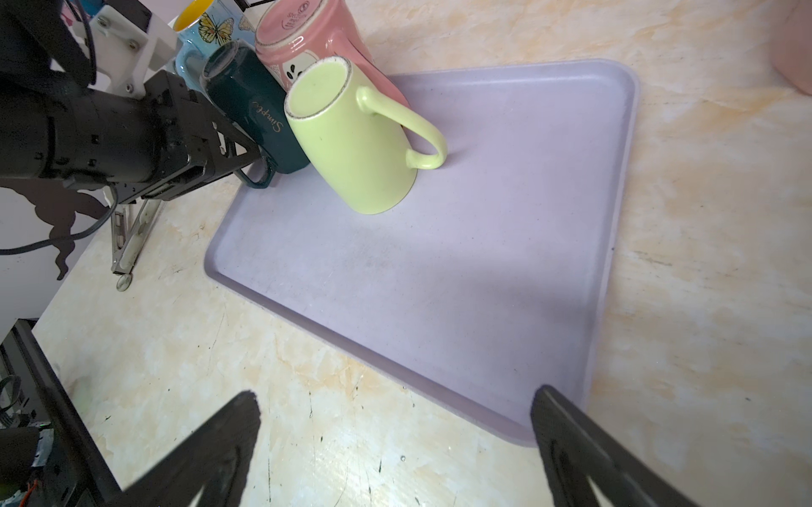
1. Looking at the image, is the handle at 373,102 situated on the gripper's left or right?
left
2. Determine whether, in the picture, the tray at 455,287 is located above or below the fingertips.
The tray at 455,287 appears above the fingertips in the picture.
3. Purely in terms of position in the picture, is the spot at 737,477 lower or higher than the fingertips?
In the picture, the spot at 737,477 appears lower than the fingertips.
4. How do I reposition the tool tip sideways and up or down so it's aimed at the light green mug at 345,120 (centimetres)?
Go 4 cm to the left and 7 cm up.
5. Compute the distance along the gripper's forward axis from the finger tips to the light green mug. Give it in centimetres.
Around 15 cm forward.
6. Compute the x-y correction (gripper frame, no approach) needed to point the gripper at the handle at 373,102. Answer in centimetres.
The in-plane displacement from the gripper axis to the handle at 373,102 amounts to 2 cm to the left and 8 cm up.
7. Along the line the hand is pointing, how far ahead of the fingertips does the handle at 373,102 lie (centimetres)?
Something like 16 cm.
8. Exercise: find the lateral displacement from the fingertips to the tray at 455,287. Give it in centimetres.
Estimate: 4 cm to the right.
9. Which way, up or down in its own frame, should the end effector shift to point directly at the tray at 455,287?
In the gripper frame, the vertical direction toward the tray at 455,287 is down.
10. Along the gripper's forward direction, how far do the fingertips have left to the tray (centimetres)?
Looks like 12 cm.
